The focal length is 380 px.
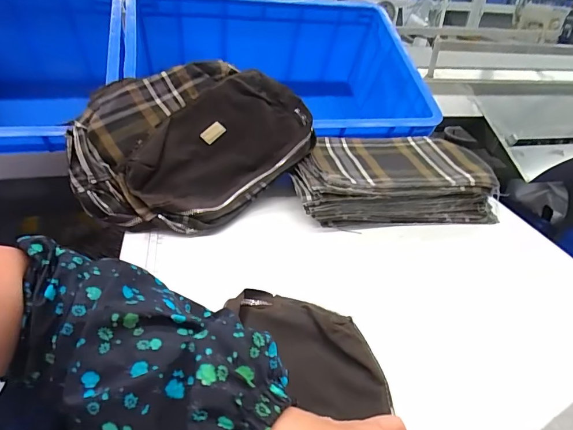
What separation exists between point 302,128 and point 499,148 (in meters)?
0.656

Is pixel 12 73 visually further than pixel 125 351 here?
Yes

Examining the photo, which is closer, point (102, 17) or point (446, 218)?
point (446, 218)

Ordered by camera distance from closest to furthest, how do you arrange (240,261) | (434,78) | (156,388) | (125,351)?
(156,388) < (125,351) < (240,261) < (434,78)

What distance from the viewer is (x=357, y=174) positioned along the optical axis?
0.523 metres

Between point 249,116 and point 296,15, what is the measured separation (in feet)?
1.246

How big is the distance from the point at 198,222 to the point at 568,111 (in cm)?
113.0

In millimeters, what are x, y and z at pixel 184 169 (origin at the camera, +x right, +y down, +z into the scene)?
(-136, -61, 507)

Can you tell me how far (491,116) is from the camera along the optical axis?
1032 millimetres

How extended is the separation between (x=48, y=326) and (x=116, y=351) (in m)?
0.054

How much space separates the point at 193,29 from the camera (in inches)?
31.79

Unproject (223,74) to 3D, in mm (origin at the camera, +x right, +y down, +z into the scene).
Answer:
(-90, -200, 541)

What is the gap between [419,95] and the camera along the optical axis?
0.712 metres

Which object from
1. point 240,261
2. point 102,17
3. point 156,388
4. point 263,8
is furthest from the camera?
point 263,8

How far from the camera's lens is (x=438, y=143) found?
0.605 m

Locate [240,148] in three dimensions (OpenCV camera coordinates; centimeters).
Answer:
(-6.5, -9.3, 53.1)

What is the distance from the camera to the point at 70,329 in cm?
23.9

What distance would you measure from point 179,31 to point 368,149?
49.4 centimetres

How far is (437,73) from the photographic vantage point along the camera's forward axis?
104.6 centimetres

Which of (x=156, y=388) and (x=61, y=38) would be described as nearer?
(x=156, y=388)

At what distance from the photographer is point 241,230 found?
0.484m

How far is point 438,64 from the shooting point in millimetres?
1057

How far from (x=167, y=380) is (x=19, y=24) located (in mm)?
780
